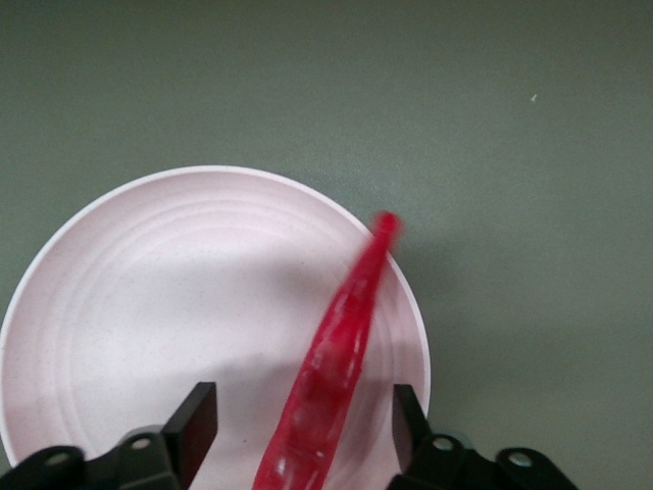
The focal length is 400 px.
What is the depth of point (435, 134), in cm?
20.9
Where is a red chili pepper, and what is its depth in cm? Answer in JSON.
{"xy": [300, 451], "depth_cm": 18.4}
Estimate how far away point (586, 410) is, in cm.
21.1
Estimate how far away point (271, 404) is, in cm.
20.3
